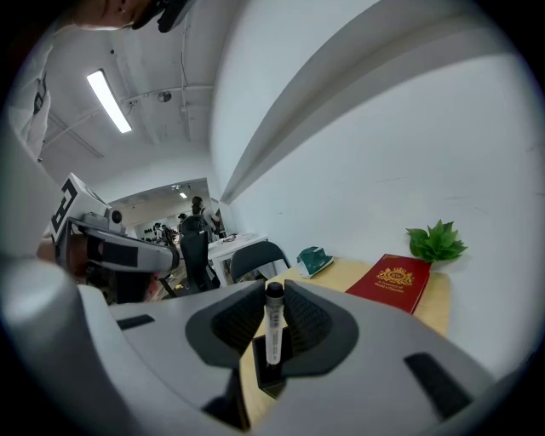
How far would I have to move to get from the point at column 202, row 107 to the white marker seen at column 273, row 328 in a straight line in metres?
3.03
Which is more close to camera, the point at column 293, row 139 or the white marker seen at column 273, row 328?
white marker seen at column 273, row 328
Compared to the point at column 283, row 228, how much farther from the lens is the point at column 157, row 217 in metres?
2.77
